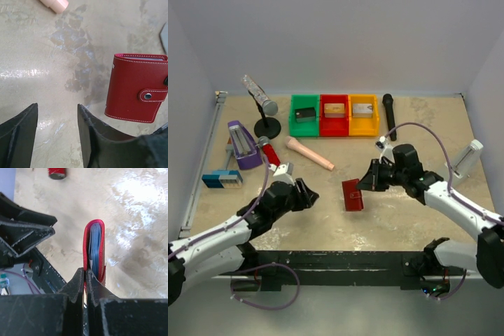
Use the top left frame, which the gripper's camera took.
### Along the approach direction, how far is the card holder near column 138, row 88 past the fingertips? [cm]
4.7 centimeters

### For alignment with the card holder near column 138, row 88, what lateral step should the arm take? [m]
right 0.114 meters

